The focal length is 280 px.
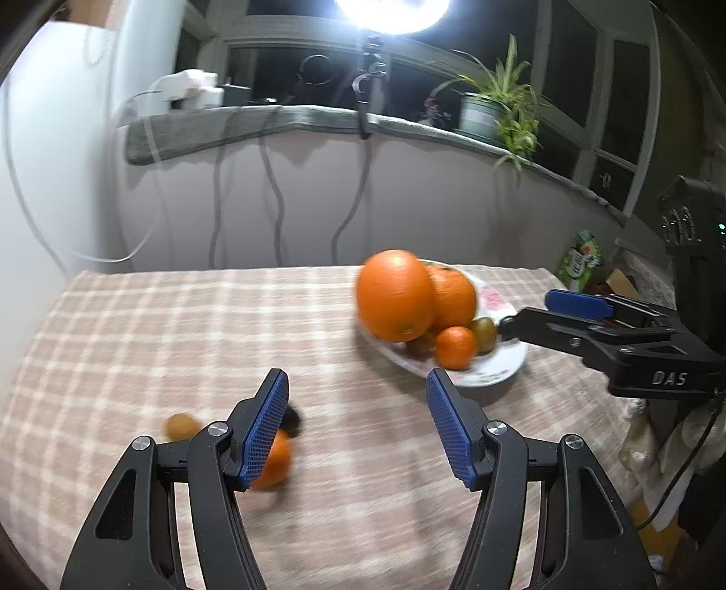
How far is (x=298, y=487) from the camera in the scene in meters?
0.142

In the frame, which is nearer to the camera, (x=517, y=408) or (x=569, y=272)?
(x=517, y=408)

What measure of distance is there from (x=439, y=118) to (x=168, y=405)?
1.322 m

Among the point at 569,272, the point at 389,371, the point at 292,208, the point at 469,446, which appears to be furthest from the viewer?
the point at 569,272

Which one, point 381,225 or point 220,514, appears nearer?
point 220,514

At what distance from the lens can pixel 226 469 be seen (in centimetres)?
6.0

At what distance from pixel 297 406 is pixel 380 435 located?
0.063m

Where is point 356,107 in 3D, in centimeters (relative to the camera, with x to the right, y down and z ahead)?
(-0.3, -31.8, 37.7)

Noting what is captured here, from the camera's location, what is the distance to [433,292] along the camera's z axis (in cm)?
20.4

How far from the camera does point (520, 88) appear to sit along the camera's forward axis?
0.420 m

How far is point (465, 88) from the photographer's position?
922 mm

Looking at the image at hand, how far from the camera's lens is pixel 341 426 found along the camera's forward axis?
0.605 feet

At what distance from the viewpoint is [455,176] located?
19.51 inches

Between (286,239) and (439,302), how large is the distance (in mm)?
357

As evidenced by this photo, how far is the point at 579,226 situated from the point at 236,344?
0.963m

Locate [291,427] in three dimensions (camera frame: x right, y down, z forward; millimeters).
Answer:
(-43, 82, 166)

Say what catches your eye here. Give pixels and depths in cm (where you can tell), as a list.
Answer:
- small orange fruit [274, 461]
- checked table [190, 327]: 23.0 cm
- green packet [581, 261]: 65.9 cm

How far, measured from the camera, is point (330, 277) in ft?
1.082
